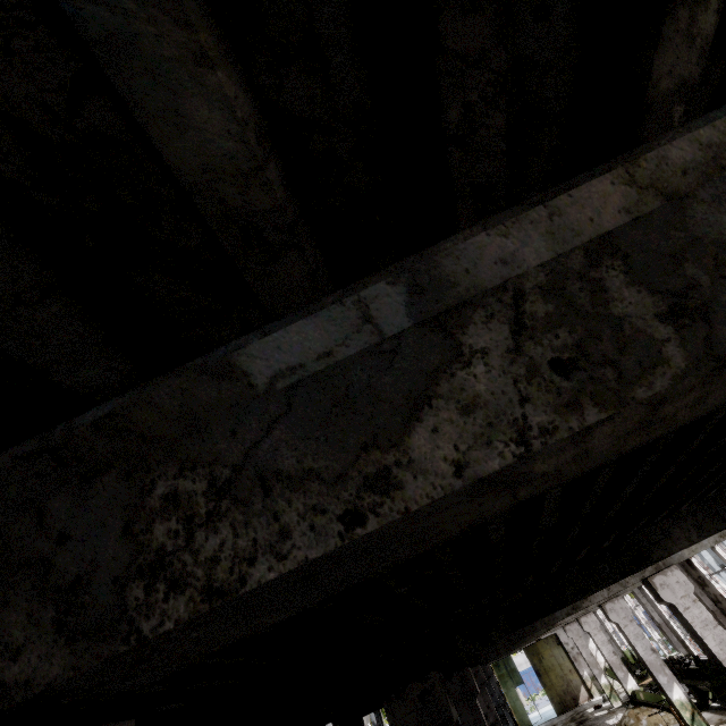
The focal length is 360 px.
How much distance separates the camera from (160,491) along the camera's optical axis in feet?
2.31

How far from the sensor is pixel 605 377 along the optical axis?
2.14 ft

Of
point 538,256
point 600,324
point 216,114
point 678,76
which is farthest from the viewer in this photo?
point 678,76

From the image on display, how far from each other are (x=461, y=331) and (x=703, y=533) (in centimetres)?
683

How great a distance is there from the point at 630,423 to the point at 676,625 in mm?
24238

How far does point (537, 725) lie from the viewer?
84.9ft

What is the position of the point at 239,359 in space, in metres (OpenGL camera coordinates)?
(-0.25, 0.01, -0.73)

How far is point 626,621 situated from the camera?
13.4 m

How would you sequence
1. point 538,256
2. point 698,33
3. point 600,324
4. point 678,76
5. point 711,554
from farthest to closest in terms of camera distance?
point 711,554
point 678,76
point 698,33
point 538,256
point 600,324

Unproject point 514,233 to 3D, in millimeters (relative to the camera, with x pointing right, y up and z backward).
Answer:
(305, 262, -731)

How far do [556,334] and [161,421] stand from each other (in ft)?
2.60

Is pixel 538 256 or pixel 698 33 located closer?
pixel 538 256

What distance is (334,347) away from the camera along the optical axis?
734 millimetres

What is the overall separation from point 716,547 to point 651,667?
486 cm

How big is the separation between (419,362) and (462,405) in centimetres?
12

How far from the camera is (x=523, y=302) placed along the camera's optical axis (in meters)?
0.72

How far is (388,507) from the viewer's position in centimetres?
64

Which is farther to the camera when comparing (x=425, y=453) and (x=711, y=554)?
(x=711, y=554)

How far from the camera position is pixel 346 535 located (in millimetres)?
631

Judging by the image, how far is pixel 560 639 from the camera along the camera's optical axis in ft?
88.7

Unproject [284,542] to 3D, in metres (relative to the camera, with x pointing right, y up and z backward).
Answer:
(-0.14, -0.32, -0.64)

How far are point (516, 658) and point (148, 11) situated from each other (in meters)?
63.8
